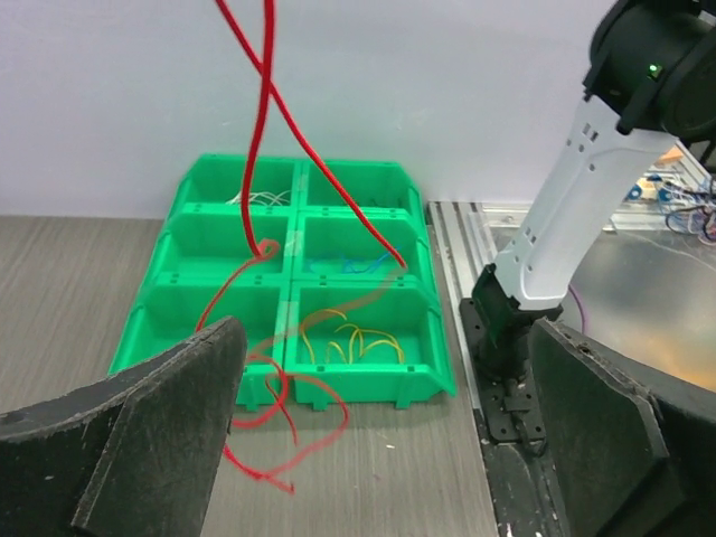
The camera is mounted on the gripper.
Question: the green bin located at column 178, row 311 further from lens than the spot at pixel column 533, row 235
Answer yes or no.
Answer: Yes

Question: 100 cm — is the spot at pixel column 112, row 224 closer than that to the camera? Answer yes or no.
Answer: Yes

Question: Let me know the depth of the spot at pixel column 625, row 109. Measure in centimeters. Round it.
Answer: That's 32 cm.

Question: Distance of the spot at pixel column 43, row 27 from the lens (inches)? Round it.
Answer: Roughly 23 in.

